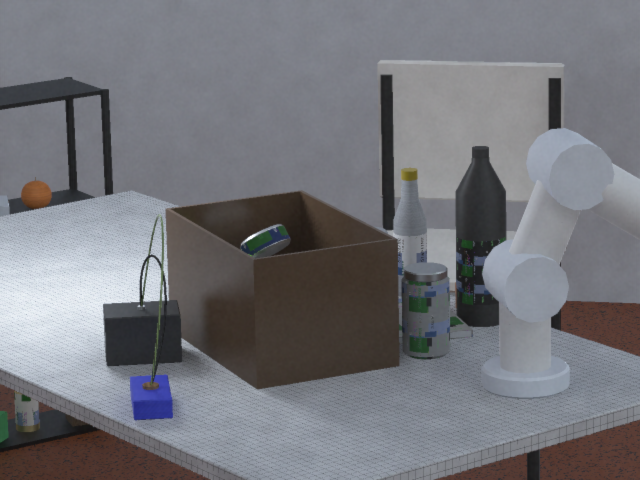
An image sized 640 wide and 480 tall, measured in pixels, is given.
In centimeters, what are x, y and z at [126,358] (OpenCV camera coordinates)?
(-32.5, 19.9, 466.2)

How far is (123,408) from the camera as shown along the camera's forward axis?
14.589ft

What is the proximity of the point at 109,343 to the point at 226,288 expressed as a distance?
0.228 metres

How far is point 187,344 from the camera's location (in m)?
4.774

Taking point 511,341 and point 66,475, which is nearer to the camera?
point 511,341

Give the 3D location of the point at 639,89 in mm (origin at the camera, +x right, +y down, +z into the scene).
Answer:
(827, -390, 7178)

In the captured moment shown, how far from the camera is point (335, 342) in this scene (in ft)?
14.984

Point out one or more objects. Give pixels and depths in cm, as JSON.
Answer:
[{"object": "jar", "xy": [425, 310], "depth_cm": 463.3}, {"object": "can", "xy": [266, 242], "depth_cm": 475.7}]

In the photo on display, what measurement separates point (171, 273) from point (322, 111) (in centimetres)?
259.5

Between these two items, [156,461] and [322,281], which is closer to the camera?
[322,281]

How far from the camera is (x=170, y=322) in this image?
15.269 feet

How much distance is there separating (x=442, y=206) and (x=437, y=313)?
107.84 inches

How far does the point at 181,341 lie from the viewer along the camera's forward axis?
466.5 centimetres

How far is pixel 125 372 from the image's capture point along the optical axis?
4.629 m

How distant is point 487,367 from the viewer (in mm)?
4498

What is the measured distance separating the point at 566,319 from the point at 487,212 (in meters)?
2.457

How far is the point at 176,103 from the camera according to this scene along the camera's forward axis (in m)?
7.442

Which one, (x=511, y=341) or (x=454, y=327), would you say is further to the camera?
(x=454, y=327)
